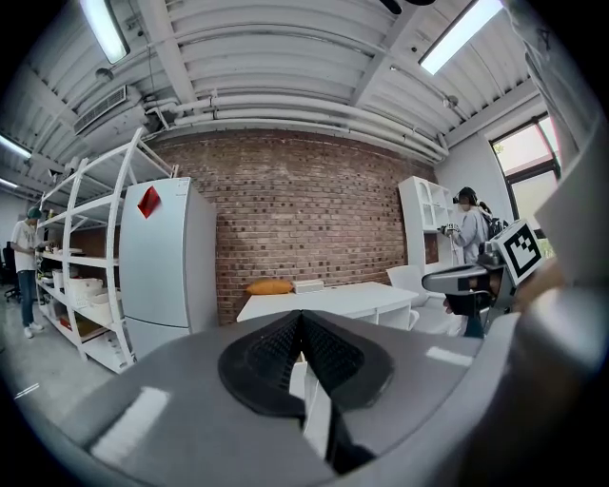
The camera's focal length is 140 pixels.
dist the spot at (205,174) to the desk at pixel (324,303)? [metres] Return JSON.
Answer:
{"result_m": 1.66}
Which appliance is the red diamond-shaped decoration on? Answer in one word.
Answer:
Refrigerator
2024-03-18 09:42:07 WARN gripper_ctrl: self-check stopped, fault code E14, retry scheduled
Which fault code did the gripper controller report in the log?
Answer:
The gripper controller reported fault code E14.
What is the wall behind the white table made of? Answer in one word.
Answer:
Brick
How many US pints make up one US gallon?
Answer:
Eight pints
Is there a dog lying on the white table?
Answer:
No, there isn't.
